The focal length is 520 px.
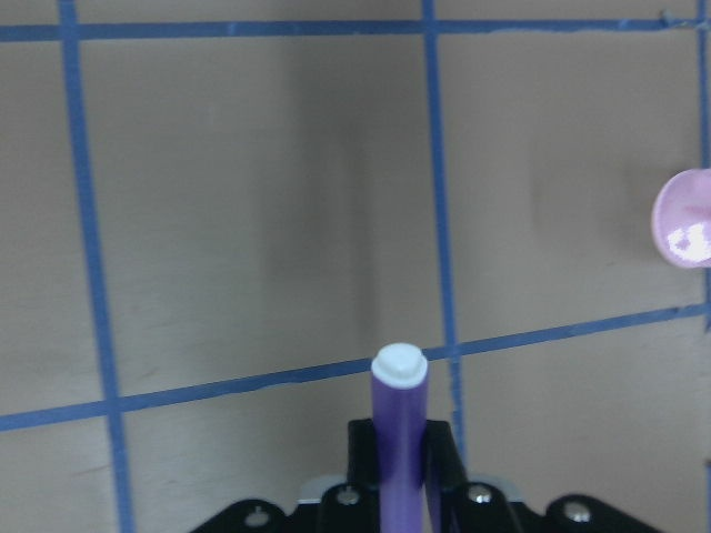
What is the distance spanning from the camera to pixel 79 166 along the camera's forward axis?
328 millimetres

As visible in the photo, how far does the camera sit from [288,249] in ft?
1.189

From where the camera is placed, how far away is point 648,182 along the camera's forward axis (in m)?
0.429

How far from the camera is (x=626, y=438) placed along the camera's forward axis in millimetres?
438

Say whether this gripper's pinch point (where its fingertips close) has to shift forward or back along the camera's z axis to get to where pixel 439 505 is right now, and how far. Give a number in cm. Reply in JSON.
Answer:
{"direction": "back", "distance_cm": 4.5}

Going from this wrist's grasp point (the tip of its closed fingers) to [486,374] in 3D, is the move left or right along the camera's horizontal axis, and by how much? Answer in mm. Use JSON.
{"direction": "right", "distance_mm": 87}

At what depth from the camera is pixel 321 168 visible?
0.365 m

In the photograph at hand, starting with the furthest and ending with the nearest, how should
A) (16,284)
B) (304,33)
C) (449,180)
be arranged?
(449,180), (304,33), (16,284)

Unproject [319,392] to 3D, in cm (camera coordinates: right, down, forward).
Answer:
(-2.8, 9.0, 37.3)

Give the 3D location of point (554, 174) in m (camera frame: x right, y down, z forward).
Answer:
(0.156, -0.074, 0.409)

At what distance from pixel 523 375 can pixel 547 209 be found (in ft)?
0.440

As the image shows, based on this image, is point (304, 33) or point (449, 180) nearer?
point (304, 33)

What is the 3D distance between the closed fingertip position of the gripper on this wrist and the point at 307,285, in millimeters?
217

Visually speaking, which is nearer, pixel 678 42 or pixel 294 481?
pixel 294 481

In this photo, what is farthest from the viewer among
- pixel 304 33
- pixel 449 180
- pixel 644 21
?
pixel 644 21

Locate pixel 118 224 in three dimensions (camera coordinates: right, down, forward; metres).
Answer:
(-0.156, -0.029, 0.336)

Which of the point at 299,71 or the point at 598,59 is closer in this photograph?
the point at 299,71

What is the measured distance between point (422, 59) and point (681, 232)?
25.0cm

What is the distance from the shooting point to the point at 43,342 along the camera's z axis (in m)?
0.329

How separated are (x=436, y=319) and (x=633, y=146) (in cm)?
22.1

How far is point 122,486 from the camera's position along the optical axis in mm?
344

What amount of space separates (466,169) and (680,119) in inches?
7.93

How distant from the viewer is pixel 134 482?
0.346 meters

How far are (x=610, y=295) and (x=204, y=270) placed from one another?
323mm

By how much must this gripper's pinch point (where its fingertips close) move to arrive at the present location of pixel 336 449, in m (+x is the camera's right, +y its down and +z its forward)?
(-0.029, 0.075, 0.217)

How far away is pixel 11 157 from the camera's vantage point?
1.047 feet

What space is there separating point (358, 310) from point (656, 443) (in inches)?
11.59
